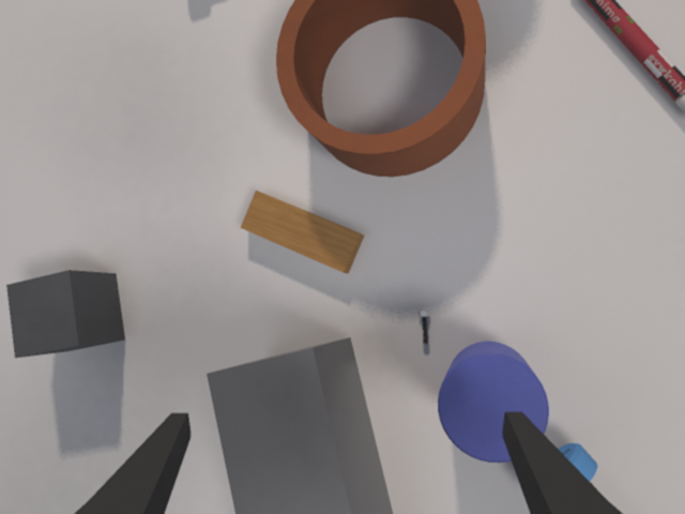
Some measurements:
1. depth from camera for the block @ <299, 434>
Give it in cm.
around 22.4 cm
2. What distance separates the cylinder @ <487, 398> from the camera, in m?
around 0.211 m
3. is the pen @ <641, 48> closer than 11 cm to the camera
nope
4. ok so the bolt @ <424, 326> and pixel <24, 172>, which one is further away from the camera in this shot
pixel <24, 172>
